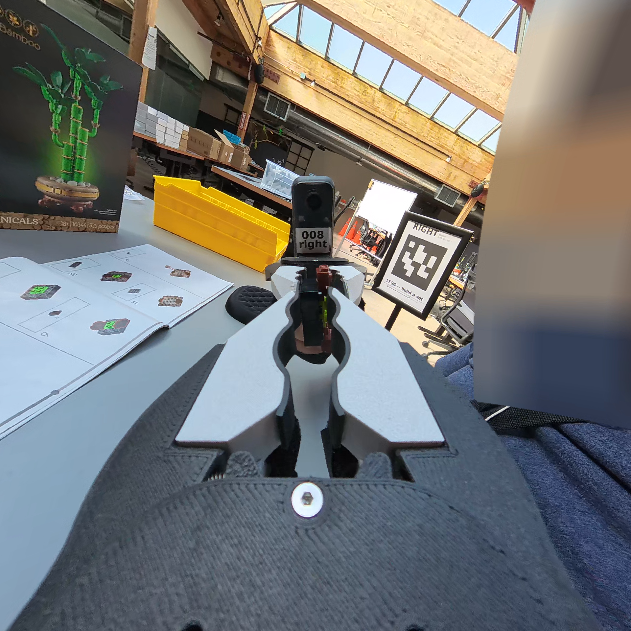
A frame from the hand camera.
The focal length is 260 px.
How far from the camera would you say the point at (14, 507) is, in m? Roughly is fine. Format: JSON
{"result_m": 0.15}
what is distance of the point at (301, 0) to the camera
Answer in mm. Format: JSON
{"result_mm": 3322}
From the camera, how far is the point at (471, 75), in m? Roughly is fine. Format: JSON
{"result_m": 3.52}
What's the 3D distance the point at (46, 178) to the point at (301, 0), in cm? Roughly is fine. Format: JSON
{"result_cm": 479}
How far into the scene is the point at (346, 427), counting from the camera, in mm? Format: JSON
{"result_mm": 70}
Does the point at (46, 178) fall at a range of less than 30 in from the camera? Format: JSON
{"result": true}
